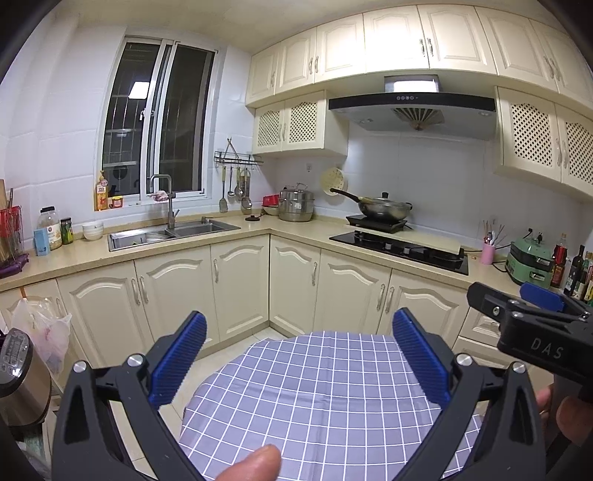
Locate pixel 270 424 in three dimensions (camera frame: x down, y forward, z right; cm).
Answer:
(30.7, 30.6, -4.8)

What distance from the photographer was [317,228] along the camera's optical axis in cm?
154.8

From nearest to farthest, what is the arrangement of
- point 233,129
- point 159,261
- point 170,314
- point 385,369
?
point 385,369, point 159,261, point 170,314, point 233,129

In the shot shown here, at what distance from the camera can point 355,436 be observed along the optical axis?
0.280 metres

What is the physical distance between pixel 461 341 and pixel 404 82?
1325 mm

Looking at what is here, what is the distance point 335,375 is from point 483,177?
1.372 m

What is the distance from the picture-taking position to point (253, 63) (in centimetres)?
150.0

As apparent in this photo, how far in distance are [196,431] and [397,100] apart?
52.49 inches

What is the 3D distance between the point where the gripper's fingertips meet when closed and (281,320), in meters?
1.508

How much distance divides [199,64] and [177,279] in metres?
1.711

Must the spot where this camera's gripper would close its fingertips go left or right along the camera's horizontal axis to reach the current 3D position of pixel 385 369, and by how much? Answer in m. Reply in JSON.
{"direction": "right", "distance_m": 0.200}

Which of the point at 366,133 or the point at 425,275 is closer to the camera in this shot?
the point at 425,275

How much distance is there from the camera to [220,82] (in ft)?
4.679

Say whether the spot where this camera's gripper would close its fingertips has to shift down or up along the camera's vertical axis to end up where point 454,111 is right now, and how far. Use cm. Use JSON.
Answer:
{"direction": "up", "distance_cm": 66.8}

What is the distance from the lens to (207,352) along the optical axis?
1278 millimetres

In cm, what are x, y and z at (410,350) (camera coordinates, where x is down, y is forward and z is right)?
(4.8, 8.8, 5.2)

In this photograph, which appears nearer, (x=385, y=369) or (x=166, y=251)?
(x=385, y=369)

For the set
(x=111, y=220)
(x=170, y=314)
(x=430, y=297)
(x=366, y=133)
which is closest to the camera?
(x=430, y=297)

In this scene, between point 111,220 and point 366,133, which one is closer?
point 111,220

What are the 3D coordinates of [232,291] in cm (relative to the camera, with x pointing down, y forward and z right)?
(26.6, 134.3, -40.0)

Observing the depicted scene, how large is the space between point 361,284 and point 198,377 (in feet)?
3.545

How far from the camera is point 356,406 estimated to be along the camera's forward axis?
34.7cm

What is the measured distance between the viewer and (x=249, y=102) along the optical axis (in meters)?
1.617

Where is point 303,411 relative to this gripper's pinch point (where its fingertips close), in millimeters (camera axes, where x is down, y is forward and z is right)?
(265, 209, 10)

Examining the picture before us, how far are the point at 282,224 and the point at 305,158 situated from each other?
694mm

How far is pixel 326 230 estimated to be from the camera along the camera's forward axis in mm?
1468

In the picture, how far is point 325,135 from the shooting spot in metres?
1.371
